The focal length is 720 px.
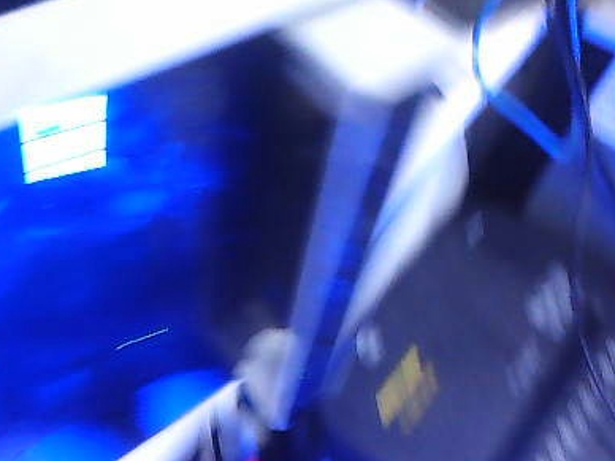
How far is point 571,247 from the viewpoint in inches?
31.21

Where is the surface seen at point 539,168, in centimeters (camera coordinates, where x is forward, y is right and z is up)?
(76.4, 23.8, 6.4)

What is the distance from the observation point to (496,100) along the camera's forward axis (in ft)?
2.142

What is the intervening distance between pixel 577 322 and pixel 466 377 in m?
0.136

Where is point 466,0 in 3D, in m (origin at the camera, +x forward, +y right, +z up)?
(0.571, 0.125, 0.181)

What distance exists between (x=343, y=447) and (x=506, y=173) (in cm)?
34.6

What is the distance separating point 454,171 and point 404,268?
0.117 m

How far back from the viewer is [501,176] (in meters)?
0.802

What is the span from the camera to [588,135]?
27.34 inches

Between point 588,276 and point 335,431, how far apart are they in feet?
1.051

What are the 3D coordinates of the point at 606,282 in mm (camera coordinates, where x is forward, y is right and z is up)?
(771, 304, -53)

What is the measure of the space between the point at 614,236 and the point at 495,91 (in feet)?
0.749

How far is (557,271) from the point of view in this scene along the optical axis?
77.2 centimetres

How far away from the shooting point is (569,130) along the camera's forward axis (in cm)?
71.1

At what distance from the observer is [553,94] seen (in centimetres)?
69.8

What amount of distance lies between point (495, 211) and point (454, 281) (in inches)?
4.31

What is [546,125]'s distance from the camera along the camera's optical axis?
71.7 centimetres

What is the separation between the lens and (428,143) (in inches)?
23.04
